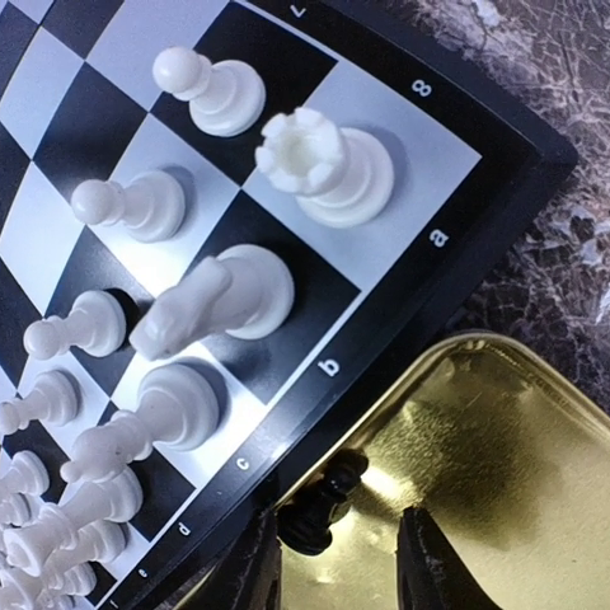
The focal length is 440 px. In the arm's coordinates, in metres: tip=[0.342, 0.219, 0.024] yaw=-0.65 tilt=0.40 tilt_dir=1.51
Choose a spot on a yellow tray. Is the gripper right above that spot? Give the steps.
Yellow tray: at (559, 514)
Where the gripper would land: (342, 519)
Error right in the picture ≈ 0.054 m
Error up in the picture ≈ 0.001 m
Picture right, in the arm's axes = (cos(yaw), sin(yaw)) = (cos(-0.65), sin(-0.65)) = (0.796, -0.605)
Picture up, in the arm's axes = (-sin(yaw), cos(yaw)) = (0.605, 0.796)
Move = error right × picture right + error up × picture up = 0.054 × (0.796, -0.605) + 0.001 × (0.605, 0.796) = (0.044, -0.032) m
Goal = tip + move = (0.342, 0.219) + (0.044, -0.032) = (0.386, 0.187) m
Length of the move = √(0.044² + (-0.032)²) = 0.054 m
Lined up (within 0.02 m)? 0.054 ≥ 0.02, so no
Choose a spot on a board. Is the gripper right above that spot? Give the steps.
Board: at (54, 104)
Where the gripper would land: (342, 519)
Error right in the picture ≈ -0.077 m
Error up in the picture ≈ 0.107 m
Picture right, in the arm's axes = (cos(yaw), sin(yaw)) = (cos(-0.65), sin(-0.65)) = (0.796, -0.605)
Picture up, in the arm's axes = (-sin(yaw), cos(yaw)) = (0.605, 0.796)
Move = error right × picture right + error up × picture up = -0.077 × (0.796, -0.605) + 0.107 × (0.605, 0.796) = (0.003, 0.132) m
Goal = tip + move = (0.342, 0.219) + (0.003, 0.132) = (0.345, 0.351) m
Length of the move = √(0.003² + 0.132²) = 0.132 m
Lined up (within 0.02 m)? 0.132 ≥ 0.02, so no
